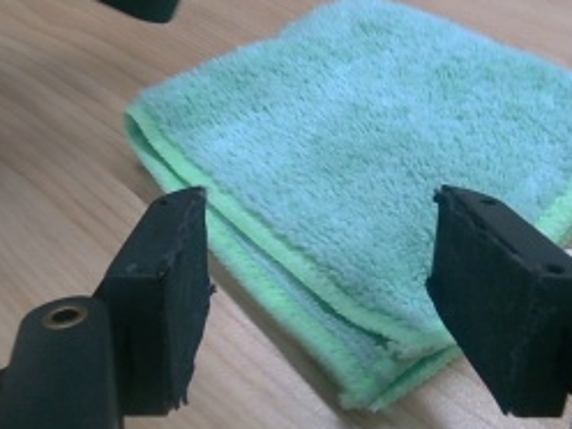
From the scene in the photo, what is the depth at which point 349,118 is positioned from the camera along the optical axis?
16.2 cm

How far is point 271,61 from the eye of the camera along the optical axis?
180 millimetres

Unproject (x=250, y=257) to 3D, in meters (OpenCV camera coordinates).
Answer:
(-0.010, 0.012, 0.141)

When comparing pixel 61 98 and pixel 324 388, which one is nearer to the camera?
pixel 324 388

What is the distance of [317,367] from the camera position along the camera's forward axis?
133mm

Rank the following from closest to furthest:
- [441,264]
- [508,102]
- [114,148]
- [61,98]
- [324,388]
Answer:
[441,264]
[324,388]
[508,102]
[114,148]
[61,98]

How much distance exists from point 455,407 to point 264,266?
0.059 metres

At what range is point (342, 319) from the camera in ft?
0.414

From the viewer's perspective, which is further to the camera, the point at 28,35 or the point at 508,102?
the point at 28,35

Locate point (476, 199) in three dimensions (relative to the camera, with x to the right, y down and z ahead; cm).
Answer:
(3.4, -0.3, 9.1)

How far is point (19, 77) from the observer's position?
0.228 m

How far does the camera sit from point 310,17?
19.9 centimetres

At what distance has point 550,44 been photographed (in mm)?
211

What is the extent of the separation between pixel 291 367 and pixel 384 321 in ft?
0.096

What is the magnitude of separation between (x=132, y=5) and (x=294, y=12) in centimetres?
12.5

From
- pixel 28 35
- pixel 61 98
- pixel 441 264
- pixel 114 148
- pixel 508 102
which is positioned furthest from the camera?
pixel 28 35

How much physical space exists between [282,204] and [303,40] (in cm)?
7.7

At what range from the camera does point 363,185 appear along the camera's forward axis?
0.479ft

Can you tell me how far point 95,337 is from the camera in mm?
62

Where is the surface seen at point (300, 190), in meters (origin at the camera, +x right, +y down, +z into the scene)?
(0.004, -0.007, 0.146)

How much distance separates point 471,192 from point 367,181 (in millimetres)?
55

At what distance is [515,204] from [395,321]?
49 mm
